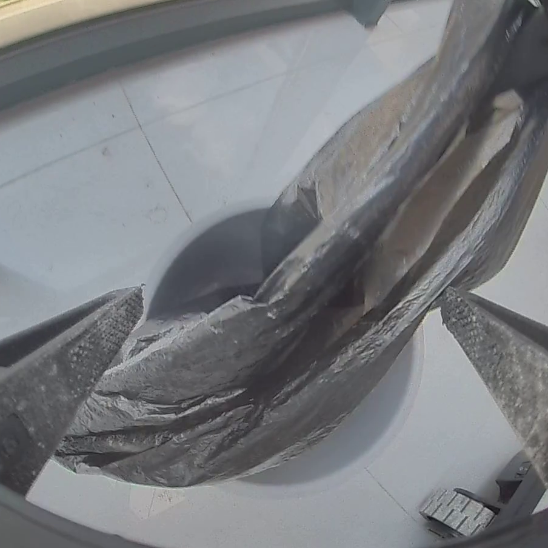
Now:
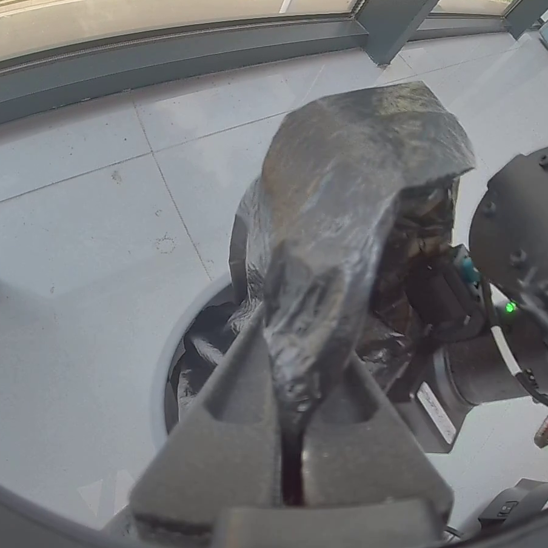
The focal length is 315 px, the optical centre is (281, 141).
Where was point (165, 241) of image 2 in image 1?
[158, 211]
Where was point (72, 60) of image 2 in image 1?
[56, 44]
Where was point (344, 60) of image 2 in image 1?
[330, 23]
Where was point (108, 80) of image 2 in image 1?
[93, 60]
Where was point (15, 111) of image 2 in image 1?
[5, 98]
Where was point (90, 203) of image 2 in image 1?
[82, 180]
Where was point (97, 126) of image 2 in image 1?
[86, 106]
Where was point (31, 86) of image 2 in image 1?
[18, 73]
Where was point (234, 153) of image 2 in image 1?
[222, 121]
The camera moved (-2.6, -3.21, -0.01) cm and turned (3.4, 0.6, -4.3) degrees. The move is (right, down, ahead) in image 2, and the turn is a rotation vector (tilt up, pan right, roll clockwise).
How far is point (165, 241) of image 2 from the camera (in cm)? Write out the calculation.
In image 1: (158, 211)
Lens distortion: too large to triangulate
Estimated depth ≈ 44.2 cm
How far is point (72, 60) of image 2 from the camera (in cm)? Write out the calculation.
In image 1: (56, 44)
Lens distortion: too large to triangulate
Estimated depth ≈ 48.2 cm
